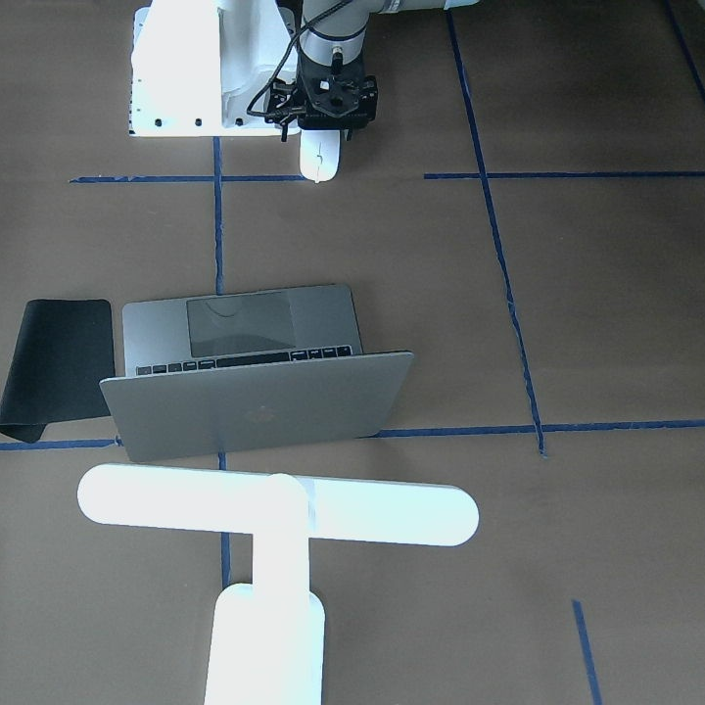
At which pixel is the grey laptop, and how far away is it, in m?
(248, 374), 0.653 m
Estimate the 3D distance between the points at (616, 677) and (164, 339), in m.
0.654
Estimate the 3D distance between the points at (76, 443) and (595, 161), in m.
0.876
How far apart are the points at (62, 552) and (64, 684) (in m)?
0.138
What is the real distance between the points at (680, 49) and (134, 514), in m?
1.225
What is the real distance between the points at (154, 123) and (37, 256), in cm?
27.0
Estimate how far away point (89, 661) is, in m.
0.727
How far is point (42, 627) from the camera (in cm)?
73.9
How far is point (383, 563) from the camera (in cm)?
78.4
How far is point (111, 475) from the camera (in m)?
0.464
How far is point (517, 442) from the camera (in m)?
0.851
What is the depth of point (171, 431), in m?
0.740
